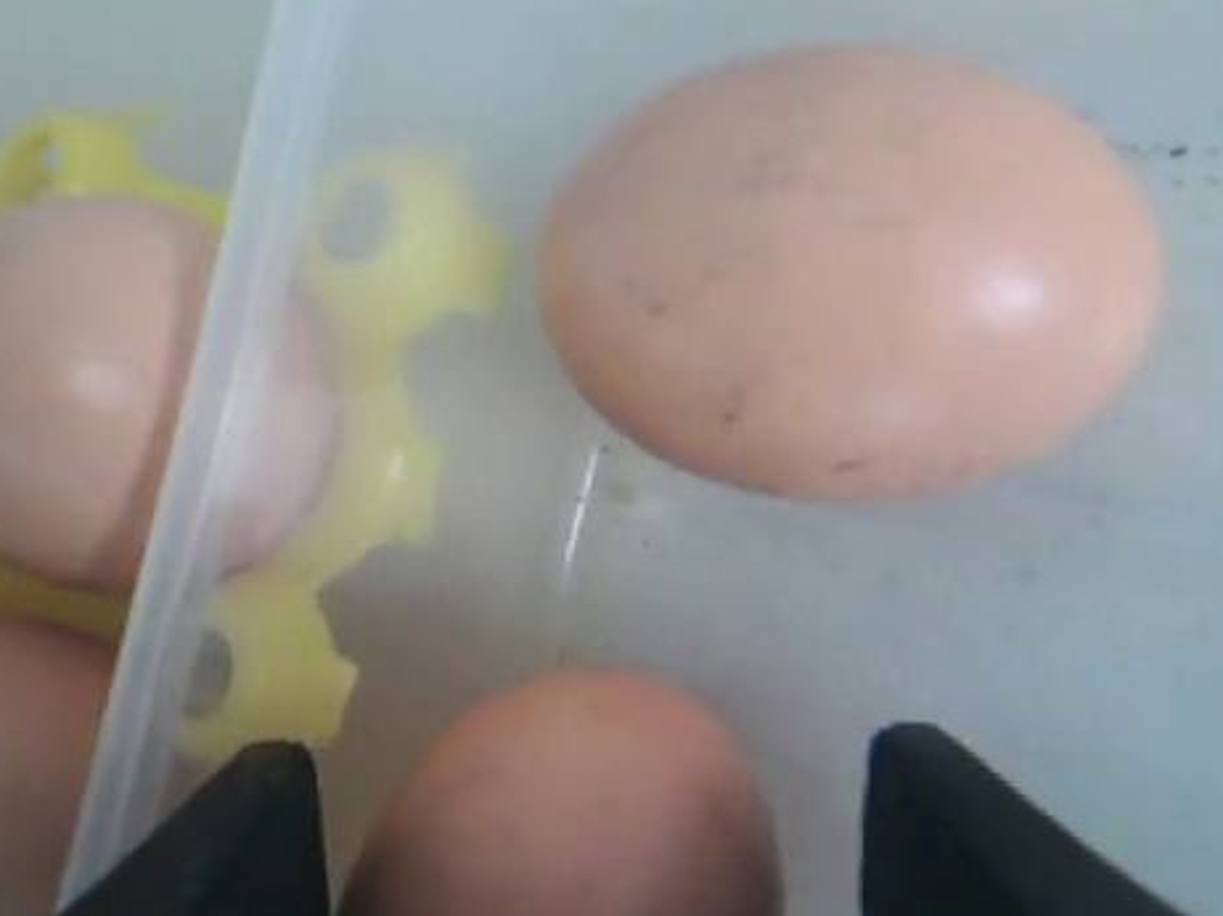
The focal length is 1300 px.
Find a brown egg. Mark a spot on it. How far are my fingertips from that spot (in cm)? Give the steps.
Where the fingertips would meet: at (590, 833), depth ≈ 12.0 cm
Brown egg: at (845, 274), depth ≈ 10.5 cm
Ahead = object depth − fingertip depth = 10.5 − 12.0 = -1.5 cm
Right of the fingertips ≈ 2.0 cm
Down from the fingertips ≈ -4.9 cm
Straight-line distance = √(ahead² + right² + down²) = √((-1.5)² + 2.0² + (-4.9)²) = 5.5 cm
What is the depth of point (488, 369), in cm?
15.2
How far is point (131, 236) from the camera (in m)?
0.123
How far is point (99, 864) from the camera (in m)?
0.123
